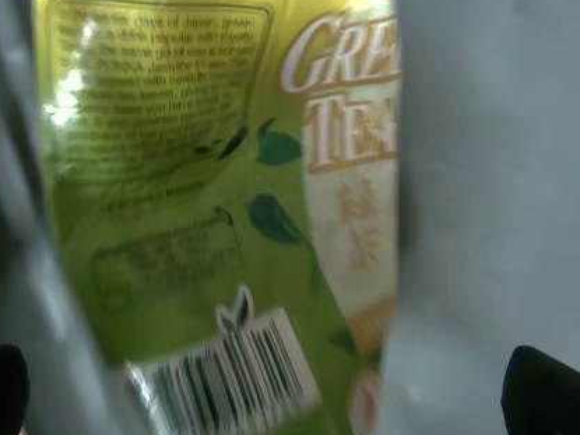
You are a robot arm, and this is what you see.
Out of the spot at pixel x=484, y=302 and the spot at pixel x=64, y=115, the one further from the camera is the spot at pixel x=484, y=302.
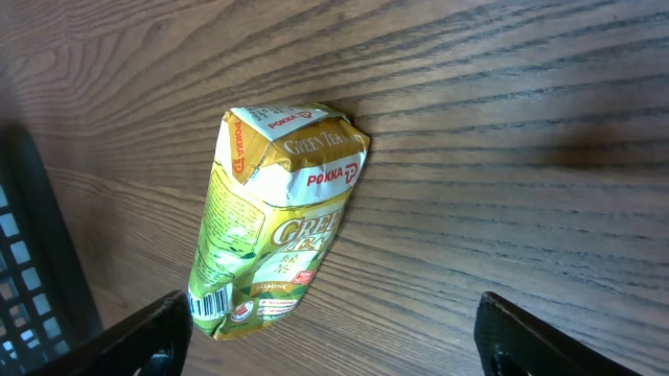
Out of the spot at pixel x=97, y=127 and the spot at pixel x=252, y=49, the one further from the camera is the spot at pixel x=97, y=127.
